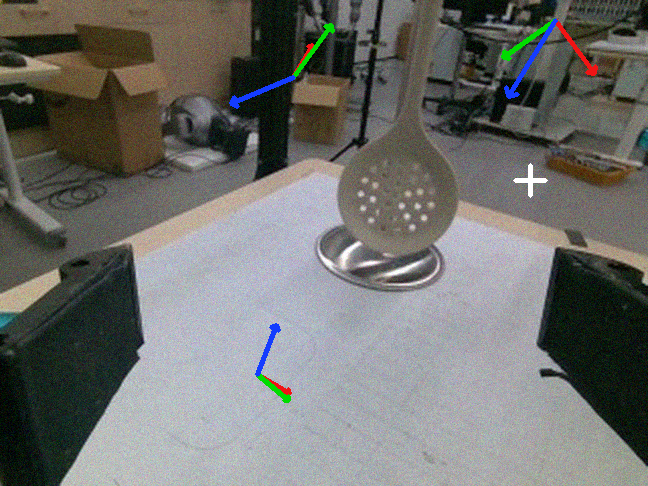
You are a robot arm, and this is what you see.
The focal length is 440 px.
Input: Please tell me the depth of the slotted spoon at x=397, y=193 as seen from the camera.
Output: 16.9 inches
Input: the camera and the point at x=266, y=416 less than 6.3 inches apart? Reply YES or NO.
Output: NO
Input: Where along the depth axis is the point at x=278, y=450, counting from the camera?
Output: 11.4 inches
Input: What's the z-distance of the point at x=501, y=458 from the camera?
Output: 12.0 inches
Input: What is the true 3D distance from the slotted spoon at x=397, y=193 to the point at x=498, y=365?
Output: 7.0 inches
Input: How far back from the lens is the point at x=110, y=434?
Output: 11.2 inches
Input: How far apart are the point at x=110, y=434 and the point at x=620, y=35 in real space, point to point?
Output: 160.0 inches
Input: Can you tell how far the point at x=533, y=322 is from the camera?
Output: 17.2 inches
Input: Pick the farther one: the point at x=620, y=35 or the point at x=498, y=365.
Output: the point at x=620, y=35
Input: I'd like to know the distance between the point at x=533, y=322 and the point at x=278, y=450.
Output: 11.1 inches
